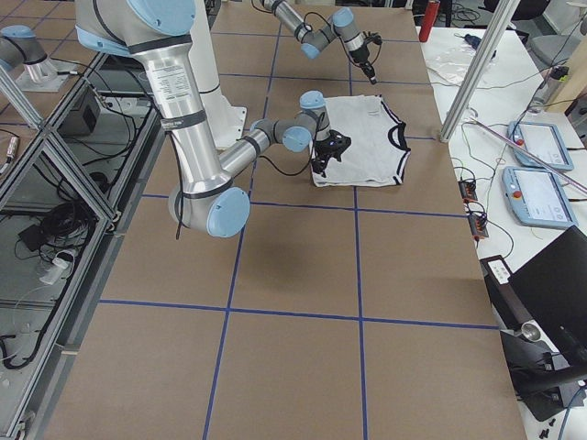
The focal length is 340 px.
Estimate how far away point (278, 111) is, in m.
1.559
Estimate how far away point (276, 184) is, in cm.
130.3
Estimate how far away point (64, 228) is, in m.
1.967
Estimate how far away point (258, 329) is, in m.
0.985
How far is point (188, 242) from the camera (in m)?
1.157
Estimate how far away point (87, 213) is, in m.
2.050
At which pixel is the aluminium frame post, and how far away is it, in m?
(503, 15), 1.014 m
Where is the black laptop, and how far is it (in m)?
(552, 286), 0.867 m
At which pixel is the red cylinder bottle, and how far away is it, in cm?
(431, 13), 197.8 cm
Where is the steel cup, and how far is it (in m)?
(531, 330), 1.054 m
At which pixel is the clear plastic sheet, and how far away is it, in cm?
(453, 61), 197.0 cm
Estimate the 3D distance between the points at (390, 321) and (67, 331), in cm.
171.3
